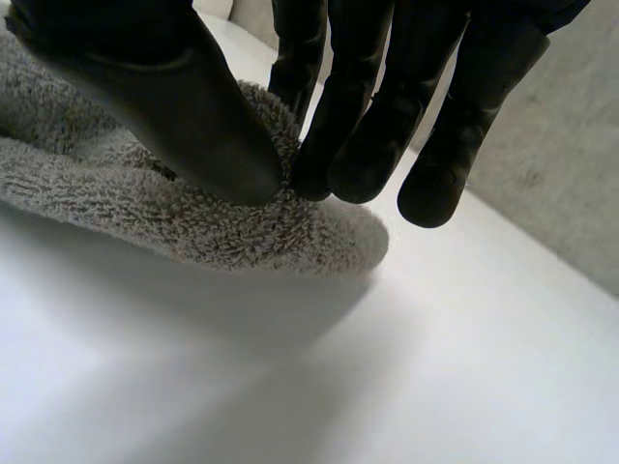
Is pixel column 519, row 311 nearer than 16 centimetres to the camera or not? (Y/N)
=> N
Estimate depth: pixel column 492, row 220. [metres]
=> about 0.587 metres
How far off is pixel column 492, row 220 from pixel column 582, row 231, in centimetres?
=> about 12.7 centimetres
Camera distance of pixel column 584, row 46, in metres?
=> about 0.527 metres
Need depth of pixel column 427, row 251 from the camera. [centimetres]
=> about 40.1 centimetres
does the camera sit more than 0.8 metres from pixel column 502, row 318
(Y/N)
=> N
